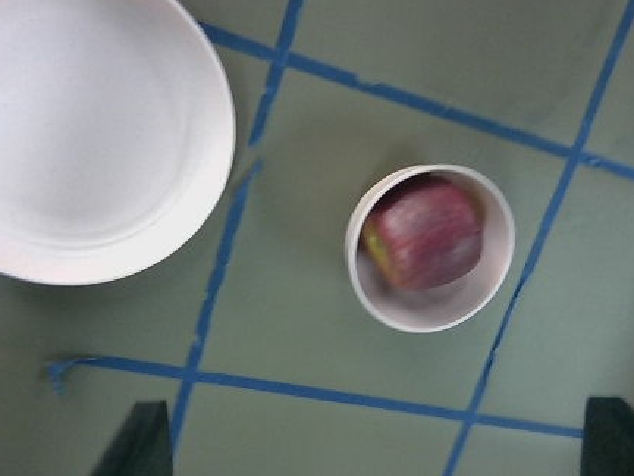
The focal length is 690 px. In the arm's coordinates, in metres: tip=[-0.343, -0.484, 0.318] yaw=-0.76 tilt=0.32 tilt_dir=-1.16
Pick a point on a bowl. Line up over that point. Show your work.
Bowl: at (432, 309)
Going straight down, the gripper lands at: (213, 166)
Offset right in the image ≈ 0.145 m
Offset up in the image ≈ -0.110 m
Image right, in the arm's axes = (cos(yaw), sin(yaw)) = (cos(-0.76), sin(-0.76)) = (0.725, -0.689)
Image up, in the arm's axes = (-sin(yaw), cos(yaw)) = (0.689, 0.725)
Move = offset right · image right + offset up · image up = 0.145 · (0.725, -0.689) + (-0.110) · (0.689, 0.725) = (0.029, -0.180) m
Goal = tip + move = (-0.343, -0.484) + (0.029, -0.180) = (-0.314, -0.664) m
Distance to move = √(0.029² + (-0.180)²) = 0.182 m
Lined up already (within 0.02 m)? 0.182 ≥ 0.02, so no
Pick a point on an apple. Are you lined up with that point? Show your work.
Apple: at (421, 232)
Going straight down, the gripper lands at: (213, 166)
Offset right in the image ≈ 0.123 m
Offset up in the image ≈ -0.043 m
Image right, in the arm's axes = (cos(yaw), sin(yaw)) = (cos(-0.76), sin(-0.76)) = (0.725, -0.689)
Image up, in the arm's axes = (-sin(yaw), cos(yaw)) = (0.689, 0.725)
Move = offset right · image right + offset up · image up = 0.123 · (0.725, -0.689) + (-0.043) · (0.689, 0.725) = (0.060, -0.116) m
Goal = tip + move = (-0.343, -0.484) + (0.060, -0.116) = (-0.283, -0.600) m
Distance to move = √(0.060² + (-0.116)²) = 0.131 m
Lined up (within 0.02 m)? 0.131 ≥ 0.02, so no
